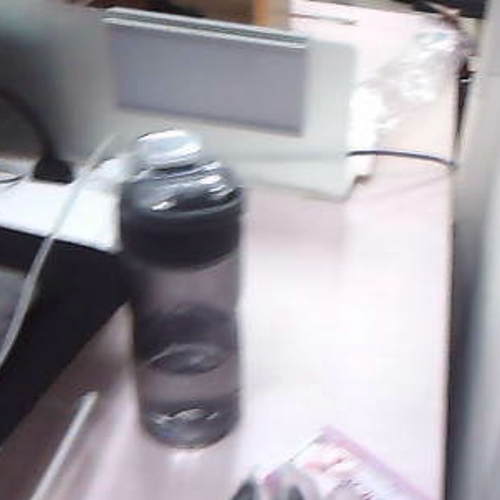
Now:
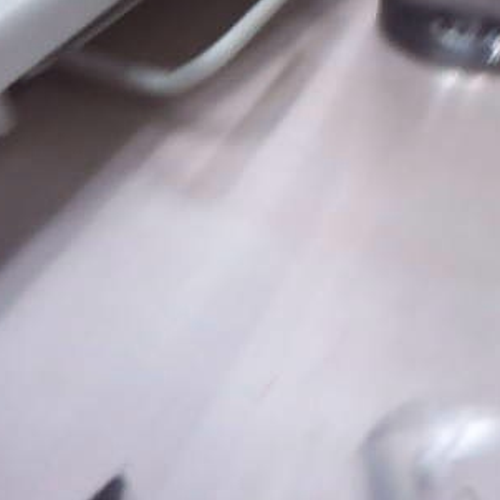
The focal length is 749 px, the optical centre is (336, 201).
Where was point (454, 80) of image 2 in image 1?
[184, 454]
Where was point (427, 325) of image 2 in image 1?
out of view
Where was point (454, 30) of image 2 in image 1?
[179, 427]
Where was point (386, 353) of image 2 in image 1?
out of view
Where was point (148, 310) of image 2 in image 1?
out of view
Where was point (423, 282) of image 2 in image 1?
out of view
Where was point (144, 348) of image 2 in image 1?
out of view
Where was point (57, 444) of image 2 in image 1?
out of view
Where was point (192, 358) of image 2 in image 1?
out of view
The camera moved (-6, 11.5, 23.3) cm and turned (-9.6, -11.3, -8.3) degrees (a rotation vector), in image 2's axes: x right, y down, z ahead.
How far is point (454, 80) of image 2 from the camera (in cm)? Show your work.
In image 1: (184, 454)
Lens distortion: small
Corrected for the turn = (184, 454) rotated by (9.6, 11.3, 8.3) degrees = (313, 304)
Disparity in y = 304 - 80 = 224 px
Pixels from centre = 304 - 201 = 103 px
Depth = (focal length * move down - pixels from centre * move ahead) / disparity = (749 * 11.5 - 103 * 23.3) / 224 = (8613.5 - 2399.9) / 224 = 6213.6 / 224 = 27.7 cm
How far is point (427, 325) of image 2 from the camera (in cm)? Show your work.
In image 1: out of view, so can't triangulate
Depth by eye: about 19.5 cm
